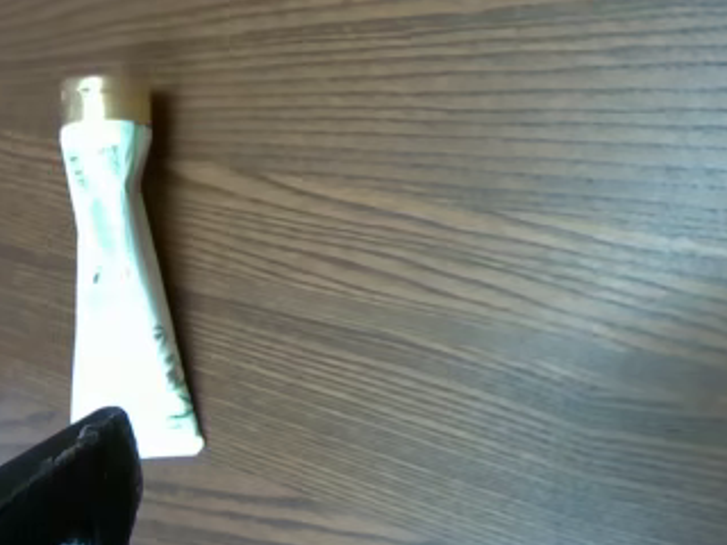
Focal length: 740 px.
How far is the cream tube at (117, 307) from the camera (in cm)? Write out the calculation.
Actual span: about 20.8 cm
Edges: (82, 77), (141, 456)
Span in pixels = sqrt((141 - 82)^2 + (456 - 77)^2) = 384 px
Depth = focal length * actual span / span in pixels = 740 * 20.8 / 384 = 40.1 cm
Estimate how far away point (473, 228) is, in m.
0.369
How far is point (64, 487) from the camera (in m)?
0.078
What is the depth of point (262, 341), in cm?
40.3
